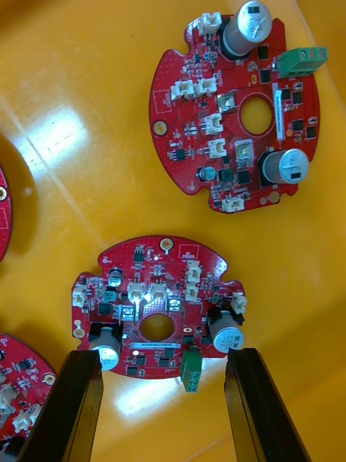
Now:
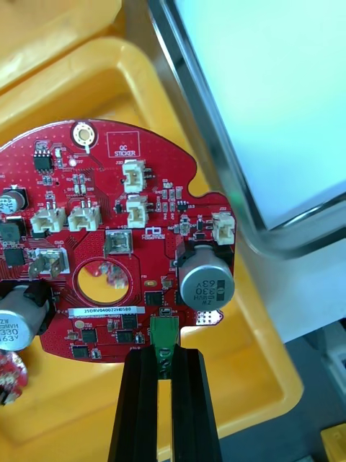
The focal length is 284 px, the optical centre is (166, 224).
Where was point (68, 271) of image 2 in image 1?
moved
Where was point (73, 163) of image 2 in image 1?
moved
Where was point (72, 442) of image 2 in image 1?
out of view
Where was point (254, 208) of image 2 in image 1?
out of view
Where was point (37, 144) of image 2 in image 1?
moved
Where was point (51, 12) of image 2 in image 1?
out of view
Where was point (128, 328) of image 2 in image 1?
moved
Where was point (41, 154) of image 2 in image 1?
moved
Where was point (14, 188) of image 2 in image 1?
moved
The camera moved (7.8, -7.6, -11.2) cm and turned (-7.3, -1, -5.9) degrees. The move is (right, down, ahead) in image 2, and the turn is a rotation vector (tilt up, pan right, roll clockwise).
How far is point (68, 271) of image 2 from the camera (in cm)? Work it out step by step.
Match in image 1: it moved, so can't triangulate
Depth ≈ 10.8 cm
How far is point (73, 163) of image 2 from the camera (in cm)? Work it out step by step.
Match in image 1: it moved, so can't triangulate
Depth ≈ 9.5 cm
